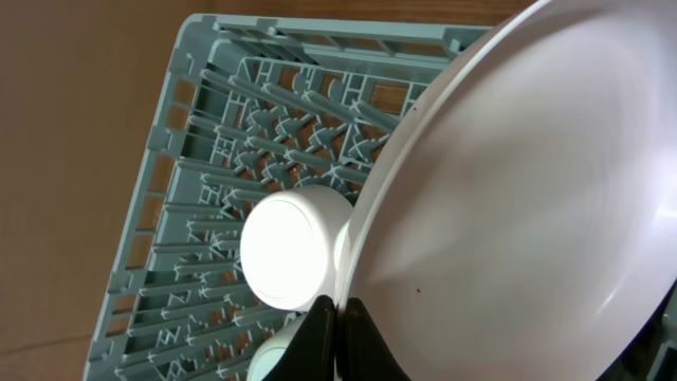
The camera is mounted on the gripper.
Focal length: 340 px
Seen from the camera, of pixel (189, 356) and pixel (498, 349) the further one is pixel (189, 356).
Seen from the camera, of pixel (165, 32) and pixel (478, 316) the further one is pixel (165, 32).
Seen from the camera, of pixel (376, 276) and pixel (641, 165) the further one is pixel (641, 165).
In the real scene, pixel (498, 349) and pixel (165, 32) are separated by 57.4 cm, point to point.
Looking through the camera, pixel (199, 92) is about 43.9 cm away.
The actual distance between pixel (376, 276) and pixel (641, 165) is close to 13.6 cm.
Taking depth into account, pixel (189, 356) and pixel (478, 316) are 43.1 cm apart.
